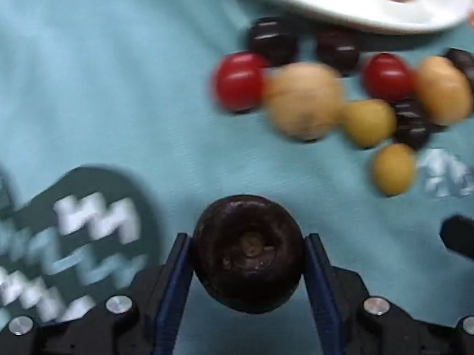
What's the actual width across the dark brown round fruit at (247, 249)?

0.037 m, roughly.

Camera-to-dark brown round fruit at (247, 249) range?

0.110 m, roughly.

